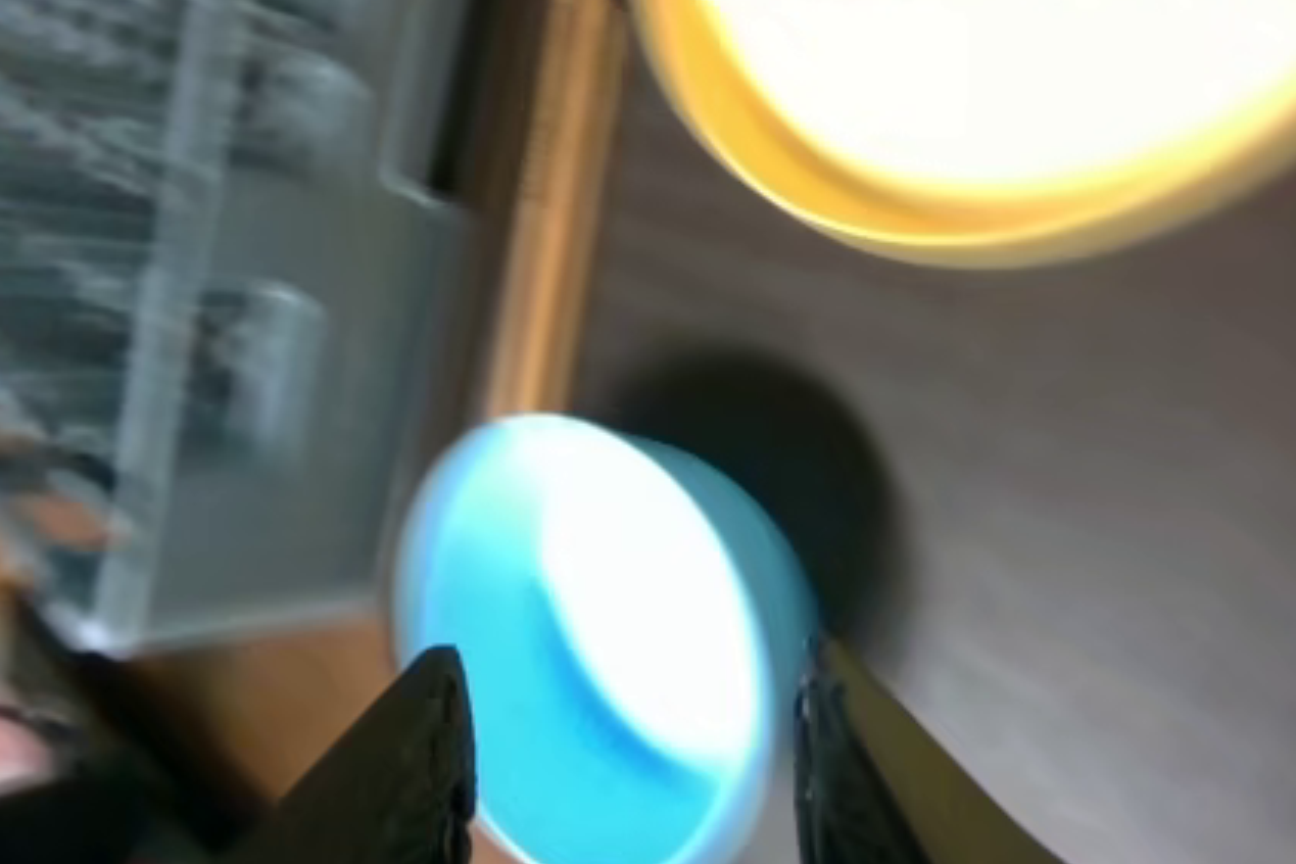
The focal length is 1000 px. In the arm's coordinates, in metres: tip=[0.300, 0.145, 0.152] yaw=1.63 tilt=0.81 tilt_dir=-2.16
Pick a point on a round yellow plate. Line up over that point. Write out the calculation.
Round yellow plate: at (1006, 102)
Going straight down, the gripper lands at: (1087, 537)
Offset right in the picture: about -0.015 m
Offset up in the picture: about 0.098 m
Picture right, in the arm's axes = (cos(yaw), sin(yaw)) = (cos(1.63), sin(1.63)) = (-0.059, 0.998)
Picture up, in the arm's axes = (-sin(yaw), cos(yaw)) = (-0.998, -0.059)
Move = offset right * picture right + offset up * picture up = -0.015 * (-0.059, 0.998) + 0.098 * (-0.998, -0.059) = (-0.097, -0.021) m
Target = tip + move = (0.300, 0.145) + (-0.097, -0.021) = (0.203, 0.124) m
Distance to move = sqrt((-0.097)^2 + (-0.021)^2) = 0.099 m
Already lined up (within 0.02 m)? 0.099 >= 0.02, so no
